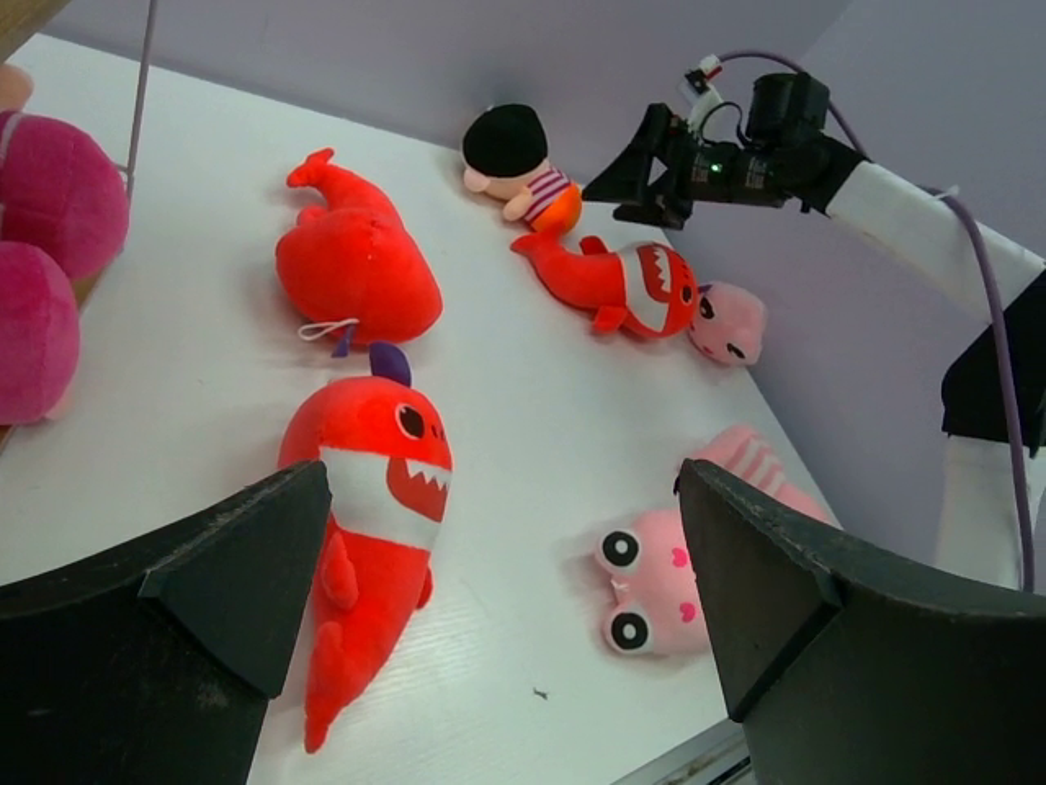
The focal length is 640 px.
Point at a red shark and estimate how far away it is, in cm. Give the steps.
Pixel: (641, 287)
Edges: (542, 281), (695, 294)
Span in pixels = √((695 − 542)² + (294 − 281)²) = 154 px
Physical span ≈ 17.8 cm
Depth = focal length × physical span / span in pixels = 640 × 17.8 / 154 = 74.0 cm
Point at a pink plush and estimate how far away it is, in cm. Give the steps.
Pixel: (38, 303)
Edges: (40, 251), (40, 417)
Span in pixels = 417 − 251 = 166 px
Physical span ≈ 8.7 cm
Depth = focal length × physical span / span in pixels = 640 × 8.7 / 166 = 33.5 cm
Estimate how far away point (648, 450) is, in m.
0.675
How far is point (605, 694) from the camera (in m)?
0.479
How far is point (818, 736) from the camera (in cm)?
8.2
